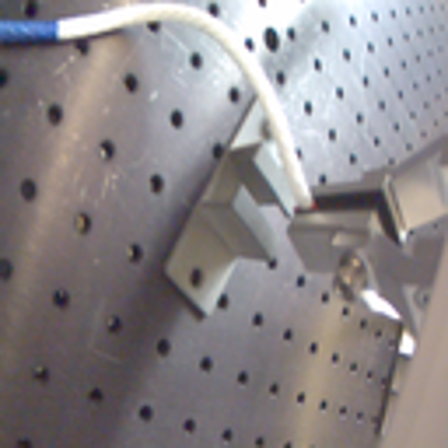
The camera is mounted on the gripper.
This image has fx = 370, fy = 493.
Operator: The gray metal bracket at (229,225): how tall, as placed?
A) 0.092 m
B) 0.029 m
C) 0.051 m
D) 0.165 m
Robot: B)
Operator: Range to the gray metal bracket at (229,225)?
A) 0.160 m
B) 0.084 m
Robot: A)
